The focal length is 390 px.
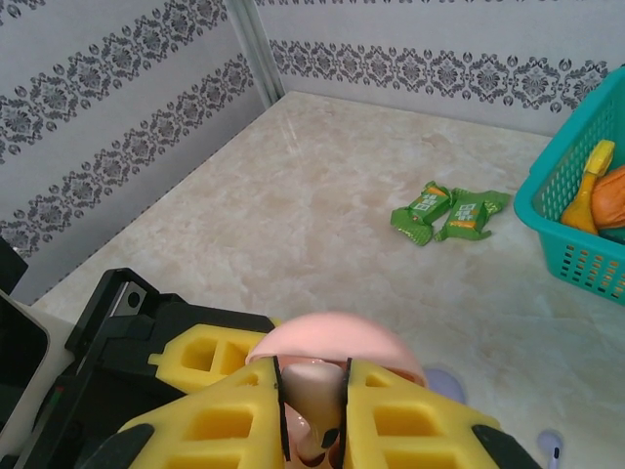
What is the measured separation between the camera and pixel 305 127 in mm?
701

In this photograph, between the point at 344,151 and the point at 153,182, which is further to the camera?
the point at 153,182

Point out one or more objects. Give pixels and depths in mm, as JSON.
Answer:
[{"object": "counter", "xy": [321, 194], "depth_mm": 566}]

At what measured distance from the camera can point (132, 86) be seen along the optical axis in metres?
0.63

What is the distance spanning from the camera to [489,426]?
0.204 feet

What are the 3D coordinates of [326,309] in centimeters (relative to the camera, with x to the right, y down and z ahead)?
(1.6, 8.0, 43.5)

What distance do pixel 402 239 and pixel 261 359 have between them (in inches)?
15.74

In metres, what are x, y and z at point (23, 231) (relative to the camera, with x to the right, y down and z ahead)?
(-0.446, -0.012, 0.587)

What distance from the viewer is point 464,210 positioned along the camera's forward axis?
0.45 m

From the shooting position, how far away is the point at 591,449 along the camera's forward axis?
0.949ft

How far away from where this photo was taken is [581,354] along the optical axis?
33.4 centimetres

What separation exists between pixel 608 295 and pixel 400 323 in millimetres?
190

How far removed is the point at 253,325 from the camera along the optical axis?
0.13 metres

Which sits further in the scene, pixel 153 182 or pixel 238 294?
pixel 153 182

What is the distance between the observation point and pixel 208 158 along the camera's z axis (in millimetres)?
723

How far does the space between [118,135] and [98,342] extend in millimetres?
611

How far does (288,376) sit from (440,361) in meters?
0.32
